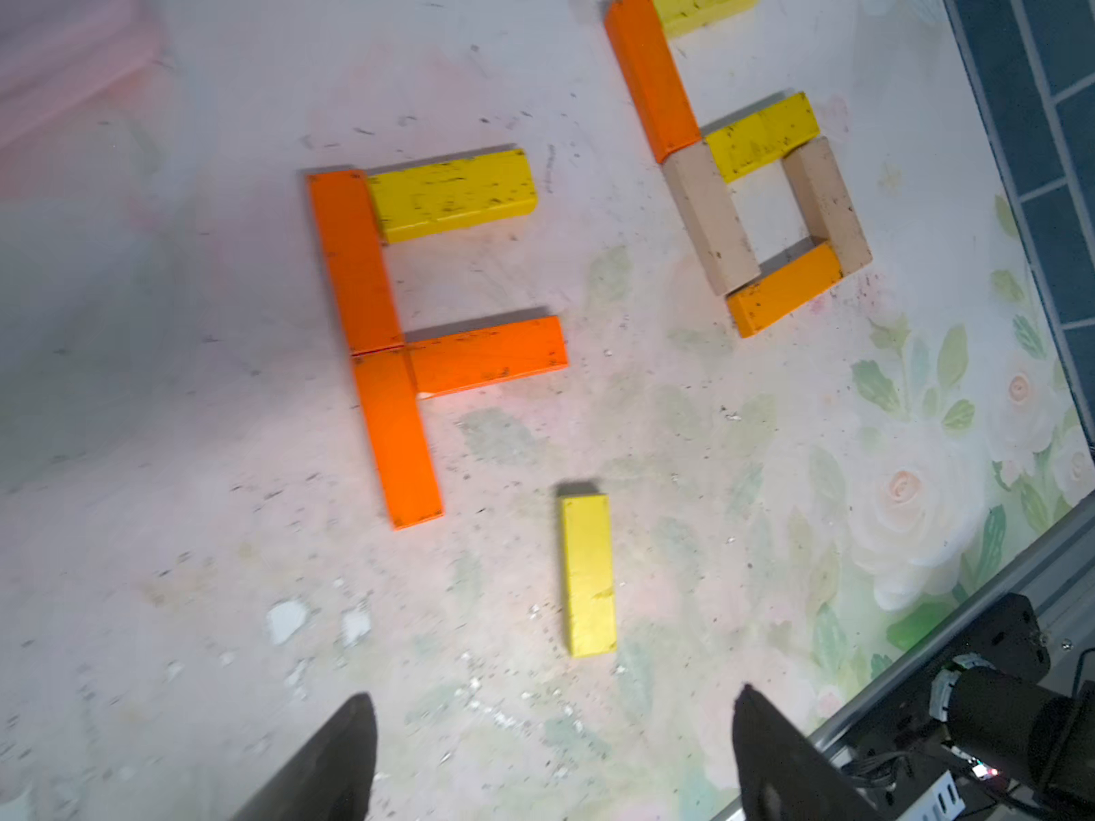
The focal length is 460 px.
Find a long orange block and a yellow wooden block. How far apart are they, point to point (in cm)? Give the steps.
Long orange block: pixel (657, 70), depth ≈ 28.5 cm
Yellow wooden block: pixel (588, 549), depth ≈ 27.3 cm
Difference across the image ≈ 27.8 cm
Depth difference = 28.5 − 27.3 = 1.2 cm
Straight-line distance = √(difference across the image² + depth difference²) = √(27.8² + 1.2²) = 27.8 cm
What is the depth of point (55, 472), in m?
0.217
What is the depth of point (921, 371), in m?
0.363
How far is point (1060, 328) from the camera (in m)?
0.428
